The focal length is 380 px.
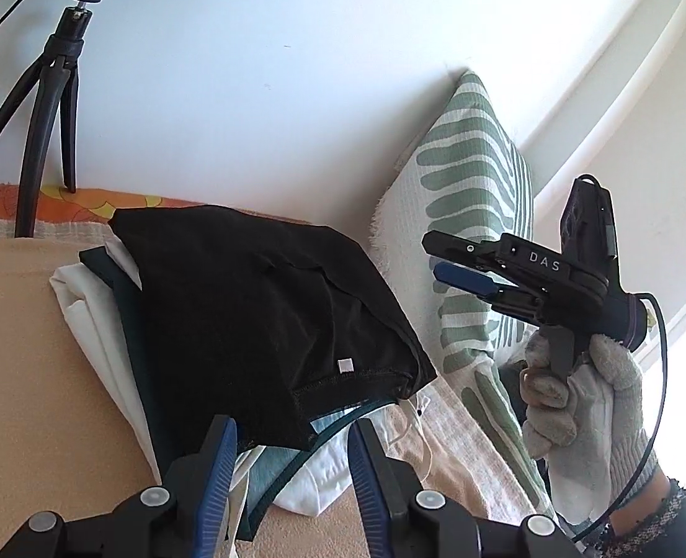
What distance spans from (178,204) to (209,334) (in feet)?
1.066

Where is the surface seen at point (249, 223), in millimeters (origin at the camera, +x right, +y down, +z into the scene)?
(-78, -47, 312)

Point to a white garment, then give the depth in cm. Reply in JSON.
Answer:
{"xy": [91, 323], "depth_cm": 19.1}

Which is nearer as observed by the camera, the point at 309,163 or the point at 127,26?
the point at 127,26

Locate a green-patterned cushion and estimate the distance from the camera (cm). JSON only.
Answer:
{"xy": [469, 218], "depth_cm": 60.6}

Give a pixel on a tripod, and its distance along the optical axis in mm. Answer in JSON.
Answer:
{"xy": [48, 100], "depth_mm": 201}

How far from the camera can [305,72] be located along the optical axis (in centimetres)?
43.0

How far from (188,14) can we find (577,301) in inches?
16.09

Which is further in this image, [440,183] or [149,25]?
[440,183]

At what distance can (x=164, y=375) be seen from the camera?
17.8 centimetres

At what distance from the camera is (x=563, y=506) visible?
0.216 meters

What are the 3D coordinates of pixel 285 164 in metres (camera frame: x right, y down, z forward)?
(-0.080, -0.169, 0.539)

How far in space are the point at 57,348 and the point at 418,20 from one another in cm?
57.7

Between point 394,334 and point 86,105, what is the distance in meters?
0.370

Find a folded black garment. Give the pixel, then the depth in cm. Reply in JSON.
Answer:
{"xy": [258, 323], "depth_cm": 20.6}

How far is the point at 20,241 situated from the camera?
0.218 metres

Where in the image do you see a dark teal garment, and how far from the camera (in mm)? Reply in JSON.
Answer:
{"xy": [147, 379], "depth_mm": 178}

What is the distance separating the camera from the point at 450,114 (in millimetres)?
595

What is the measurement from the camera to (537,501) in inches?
18.68

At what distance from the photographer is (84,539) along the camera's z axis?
0.052 meters

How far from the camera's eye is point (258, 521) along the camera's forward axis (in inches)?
7.02

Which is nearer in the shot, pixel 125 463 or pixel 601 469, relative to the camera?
pixel 125 463
